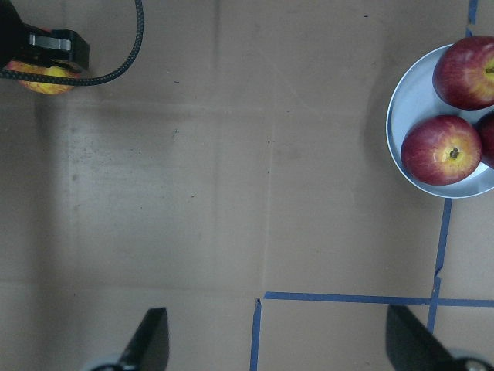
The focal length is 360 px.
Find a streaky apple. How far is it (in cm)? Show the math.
Pixel: (441, 148)
Edges: (441, 115), (441, 185)
Size in pixels = 185 - 115 = 70 px
Actual size ≈ 7.7 cm
Distance = focal length · actual size / size in pixels = 360 · 7.7 / 70 = 39.6 cm
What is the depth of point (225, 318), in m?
0.481
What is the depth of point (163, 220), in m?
0.459
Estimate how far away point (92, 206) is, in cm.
45.4
